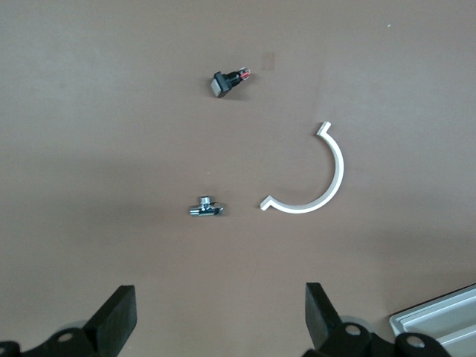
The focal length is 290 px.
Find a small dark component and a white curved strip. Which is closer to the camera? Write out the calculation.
Small dark component: pixel (222, 85), depth: about 46.0 cm
White curved strip: pixel (270, 201), depth: about 52.9 cm
Comparison: 46.0 < 52.9
Closer: small dark component
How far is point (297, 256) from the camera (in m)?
0.566
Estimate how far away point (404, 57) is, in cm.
49.8
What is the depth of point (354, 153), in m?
0.528
